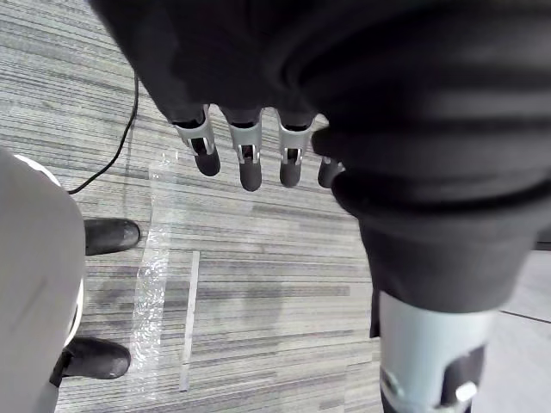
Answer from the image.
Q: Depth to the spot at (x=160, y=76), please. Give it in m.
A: 0.078
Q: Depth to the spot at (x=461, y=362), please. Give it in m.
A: 0.062
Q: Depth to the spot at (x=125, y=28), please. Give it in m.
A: 0.062
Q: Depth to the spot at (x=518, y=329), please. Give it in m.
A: 0.850
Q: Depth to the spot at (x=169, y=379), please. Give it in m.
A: 0.563
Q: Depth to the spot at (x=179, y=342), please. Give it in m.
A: 0.573
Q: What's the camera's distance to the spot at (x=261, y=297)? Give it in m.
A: 0.658
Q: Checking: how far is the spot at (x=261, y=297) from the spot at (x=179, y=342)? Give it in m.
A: 0.206
